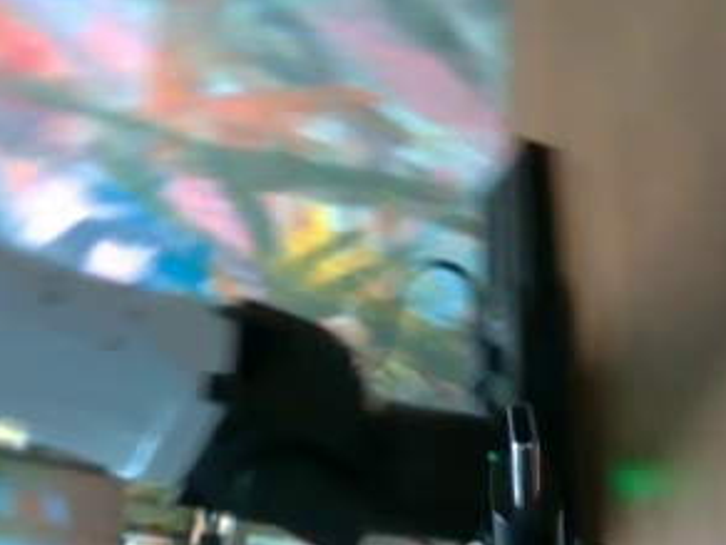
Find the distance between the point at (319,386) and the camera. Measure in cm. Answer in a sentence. From the lens, the point at (319,386) is about 33.9 centimeters away.
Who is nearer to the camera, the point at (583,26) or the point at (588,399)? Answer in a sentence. In this photo, of the point at (583,26) and the point at (588,399), the one closer to the camera is the point at (588,399).
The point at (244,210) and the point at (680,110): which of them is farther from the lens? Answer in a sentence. Between the point at (244,210) and the point at (680,110), the one lying at greater depth is the point at (244,210).
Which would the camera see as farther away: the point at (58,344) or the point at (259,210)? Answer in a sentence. In terms of distance to the camera, between the point at (58,344) and the point at (259,210) the larger belongs to the point at (259,210).
